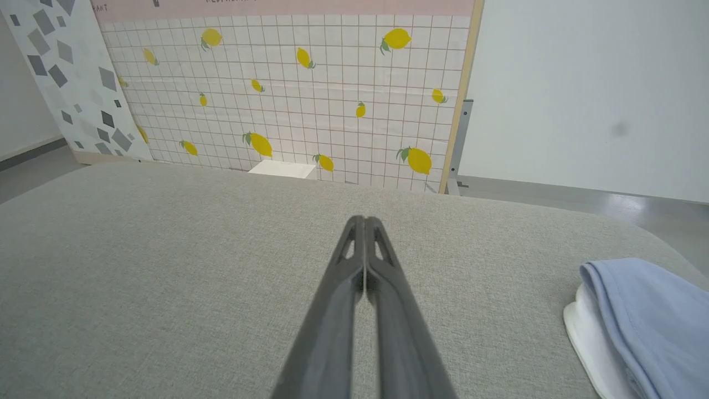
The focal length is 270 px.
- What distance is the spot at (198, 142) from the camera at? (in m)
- 1.110 m
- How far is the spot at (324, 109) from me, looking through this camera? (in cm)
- 90.2 cm
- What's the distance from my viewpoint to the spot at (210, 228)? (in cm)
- 35.0 cm
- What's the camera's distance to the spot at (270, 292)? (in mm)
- 267 mm
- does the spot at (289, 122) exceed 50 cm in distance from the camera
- Yes
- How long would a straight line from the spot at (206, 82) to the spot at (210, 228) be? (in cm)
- 82.4 cm
